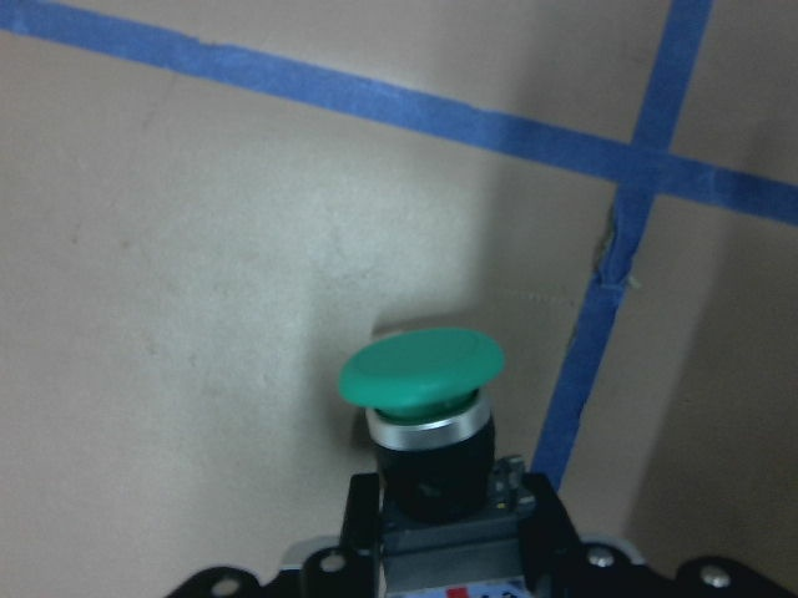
The real-world length of the green button comes to approximately 1.6 in.
